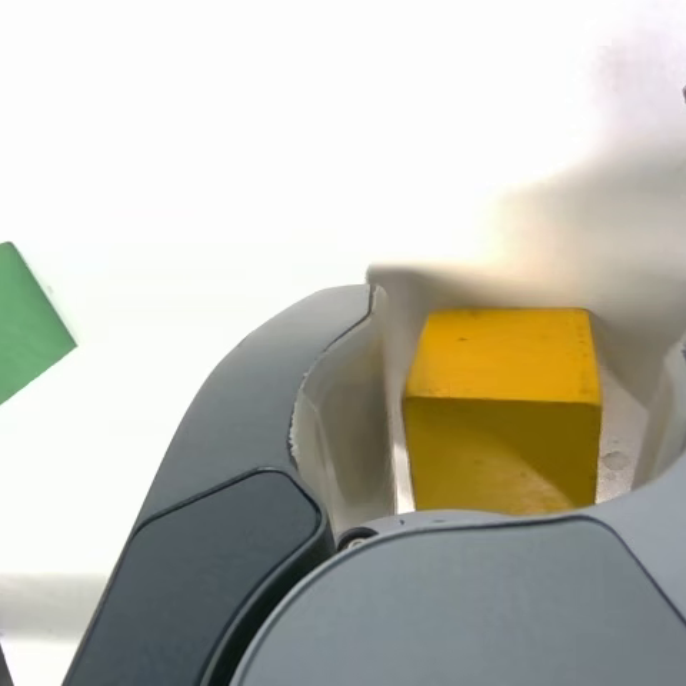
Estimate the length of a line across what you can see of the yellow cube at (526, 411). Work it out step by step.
True size ≈ 3.8 cm
Endpoints: (403, 411), (600, 411)
Apparent size = 600 − 403 = 197 px
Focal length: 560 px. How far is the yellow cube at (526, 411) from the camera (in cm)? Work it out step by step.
Distance from the camera = focal length × true size / apparent size = 560 × 3.8 / 197 = 10.8 cm
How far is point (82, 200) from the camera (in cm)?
15.8
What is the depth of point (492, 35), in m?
0.113
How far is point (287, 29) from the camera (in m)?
0.121
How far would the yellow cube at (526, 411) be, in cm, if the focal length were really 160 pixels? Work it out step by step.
Distance from the camera = focal length × true size / apparent size = 160 × 3.8 / 197 = 3.1 cm
